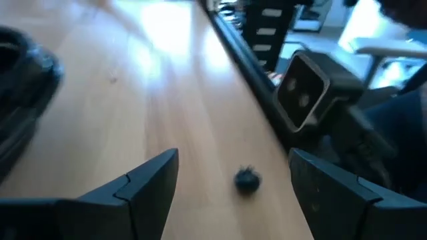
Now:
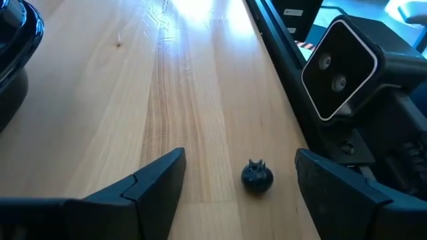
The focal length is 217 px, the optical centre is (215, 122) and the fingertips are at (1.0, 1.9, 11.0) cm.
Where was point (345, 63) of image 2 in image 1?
[306, 85]
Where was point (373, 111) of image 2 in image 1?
[333, 119]
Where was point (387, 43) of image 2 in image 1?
[332, 68]
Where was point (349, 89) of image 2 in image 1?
[312, 103]
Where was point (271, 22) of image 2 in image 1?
[245, 56]
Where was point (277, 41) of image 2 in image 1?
[251, 71]
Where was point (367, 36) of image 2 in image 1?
[318, 64]
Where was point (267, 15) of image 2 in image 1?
[240, 51]
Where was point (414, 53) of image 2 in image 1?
[352, 74]
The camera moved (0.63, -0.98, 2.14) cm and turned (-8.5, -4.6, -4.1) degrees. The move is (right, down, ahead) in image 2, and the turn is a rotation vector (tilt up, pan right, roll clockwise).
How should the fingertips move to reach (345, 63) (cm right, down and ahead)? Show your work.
In image 1: (306, 85)
Lens distortion: small, but the point shifts too little to triangulate reliably
Estimated depth ≈ 10.9 cm
Right of the camera = (x - centre x) · depth / focal length = (345 - 215) · 10.9 / 217 = 6.5 cm
Down from the camera = (y - centre y) · depth / focal length = (63 - 122) · 10.9 / 217 = -3.0 cm
From the fingertips = (right, down, depth) - fingertips = (6.5, -3.0, 10.9) - (1.0, 1.9, 11.0) = (5.5, -4.9, -0.1) cm
Would the fingertips close on that exact spot? no
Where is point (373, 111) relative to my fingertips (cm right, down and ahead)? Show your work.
In image 1: (333, 119)
Lens distortion: small
Corrected for the turn = (333, 119) rotated by (8.5, 4.6, 4.1) degrees = (359, 95)
Disparity in y = 95 - 111 = -16 px
Pixels from centre = 95 - 122 = -27 px
Depth = (focal length · move down - pixels from centre · move ahead) / disparity = (217 · (-0.98) - (-27) · 2.14) / (-16) = (-212.66 - (-57.78)) / (-16) = -154.88 / (-16) = 9.7 cm
Right of the camera = (x - centre x) · depth / focal length = (373 - 215) · 9.7 / 217 = 7.1 cm
Down from the camera = (y - centre y) · depth / focal length = (111 - 122) · 9.7 / 217 = -0.5 cm
From the fingertips = (right, down, depth) - fingertips = (7.1, -0.5, 9.7) - (1.0, 1.9, 11.0) = (6.1, -2.4, -1.3) cm
Would the fingertips close on that exact spot? no
